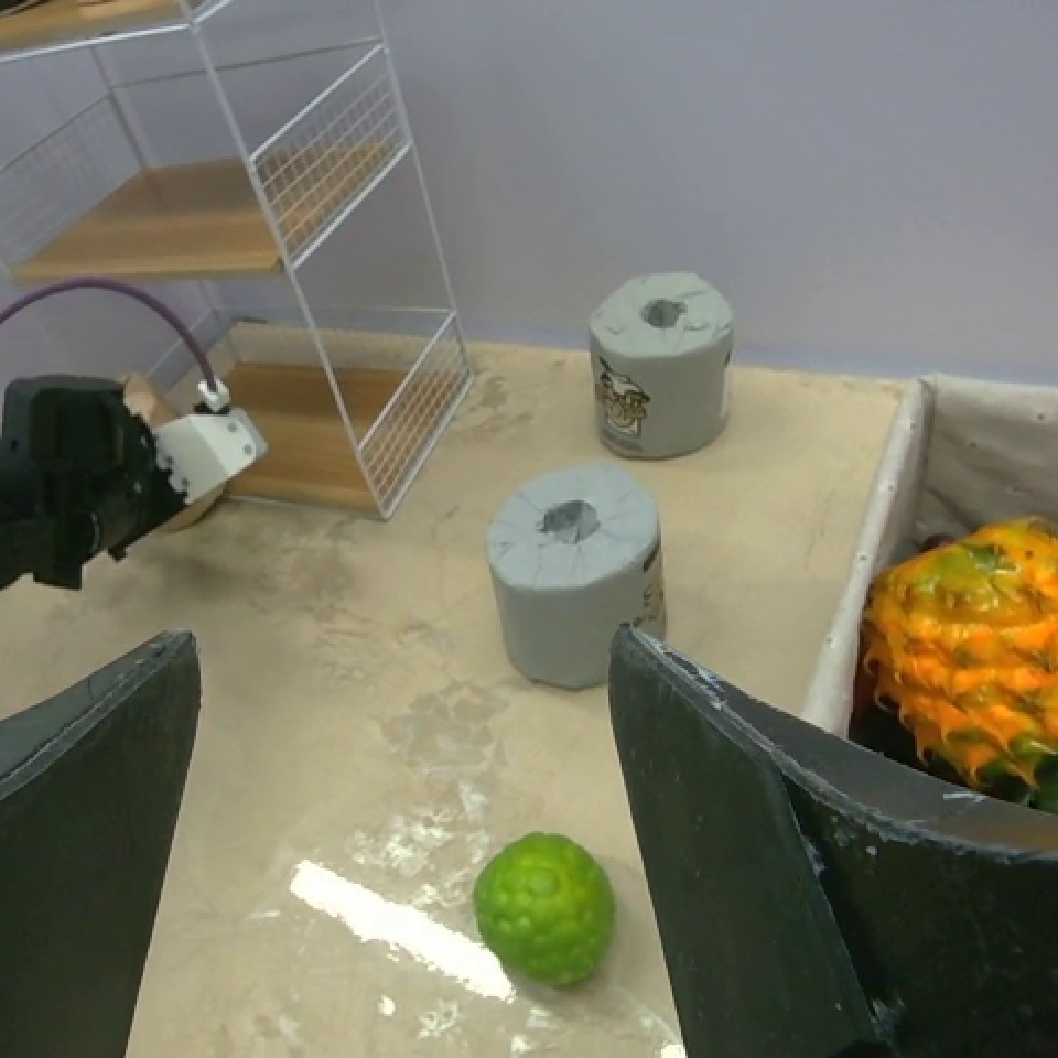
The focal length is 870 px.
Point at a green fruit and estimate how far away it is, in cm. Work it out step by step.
Location: (545, 902)
Edges: (498, 856), (595, 964)
Size in pixels = sqrt((595 - 498)^2 + (964 - 856)^2) = 145 px
Physical size: about 7.1 cm
Depth = focal length * physical size / size in pixels = 870 * 7.1 / 145 = 42.6 cm
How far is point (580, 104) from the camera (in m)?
0.69
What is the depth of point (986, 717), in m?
0.35
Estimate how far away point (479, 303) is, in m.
0.89
